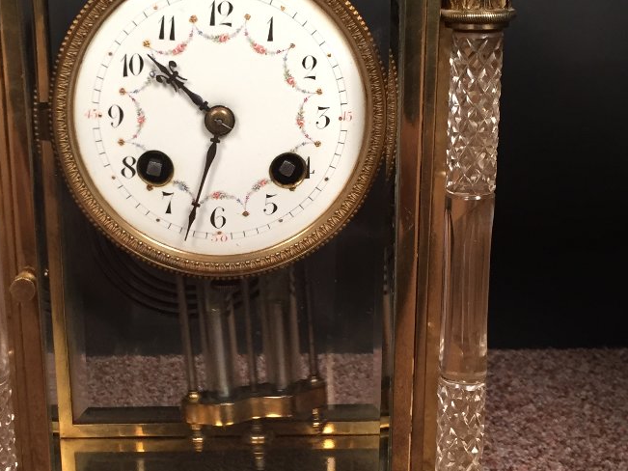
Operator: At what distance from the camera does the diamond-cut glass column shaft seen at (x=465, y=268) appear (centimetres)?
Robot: Estimated at 58.7 centimetres.
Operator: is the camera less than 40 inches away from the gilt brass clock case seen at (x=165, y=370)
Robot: yes
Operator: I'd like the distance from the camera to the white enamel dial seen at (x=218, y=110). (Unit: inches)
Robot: It's about 22.9 inches away.
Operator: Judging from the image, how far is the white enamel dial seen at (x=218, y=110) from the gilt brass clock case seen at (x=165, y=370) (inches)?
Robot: Around 4.2 inches, point to point.
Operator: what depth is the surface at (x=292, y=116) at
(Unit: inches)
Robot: It's 23.0 inches away.
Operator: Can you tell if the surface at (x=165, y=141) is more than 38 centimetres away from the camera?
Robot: yes
